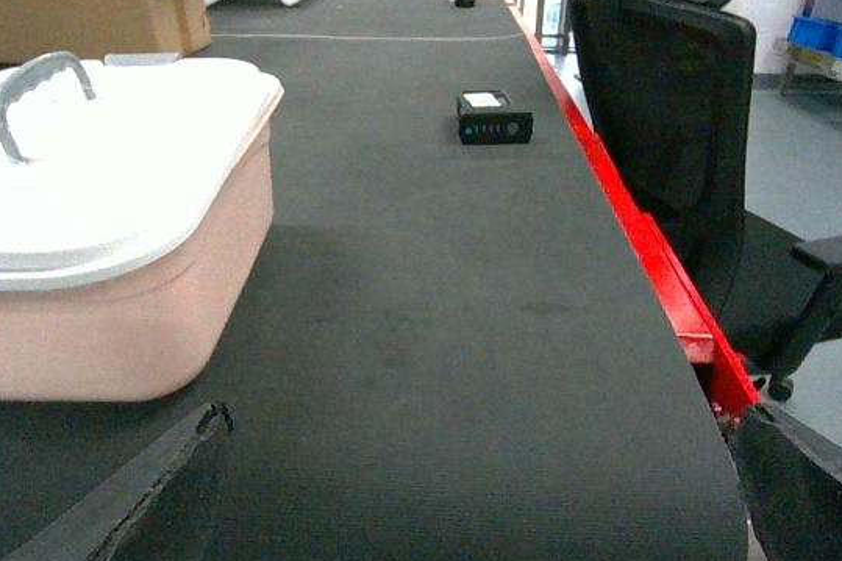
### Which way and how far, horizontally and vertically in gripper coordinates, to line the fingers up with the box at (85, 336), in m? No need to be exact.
It's 0.21 meters to the left and 0.14 meters down in the gripper's frame.

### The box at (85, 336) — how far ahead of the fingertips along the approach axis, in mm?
217 millimeters more.

